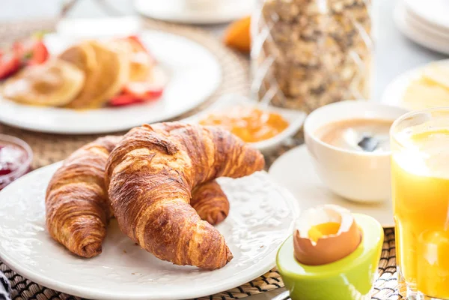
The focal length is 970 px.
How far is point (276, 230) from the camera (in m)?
0.716
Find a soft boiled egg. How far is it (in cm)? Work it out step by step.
Pixel: (325, 235)
Edges: (294, 248), (355, 222)
Span in the image = sqrt((355 - 294)**2 + (248 - 222)**2) = 66 px
Real span ~ 4.3 cm
Distance = focal length * real span / span in the image = 970 * 4.3 / 66 = 63.2 cm
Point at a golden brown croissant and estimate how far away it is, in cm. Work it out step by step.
Pixel: (92, 199)
Edges: (46, 201), (227, 198)
Span in the image = sqrt((227 - 46)**2 + (201 - 198)**2) = 181 px
Real span ~ 13.4 cm
Distance = focal length * real span / span in the image = 970 * 13.4 / 181 = 71.8 cm
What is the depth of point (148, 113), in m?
0.953
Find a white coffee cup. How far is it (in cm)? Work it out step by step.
Pixel: (350, 162)
Edges: (335, 103), (366, 202)
Span in the image = sqrt((366 - 335)**2 + (202 - 103)**2) = 104 px
Real span ~ 8.3 cm
Distance = focal length * real span / span in the image = 970 * 8.3 / 104 = 77.4 cm
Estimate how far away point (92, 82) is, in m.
0.994
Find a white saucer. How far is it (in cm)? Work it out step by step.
Pixel: (315, 190)
Edges: (273, 164), (393, 224)
Span in the image = sqrt((393 - 273)**2 + (224 - 164)**2) = 134 px
Real span ~ 11.3 cm
Distance = focal length * real span / span in the image = 970 * 11.3 / 134 = 81.8 cm
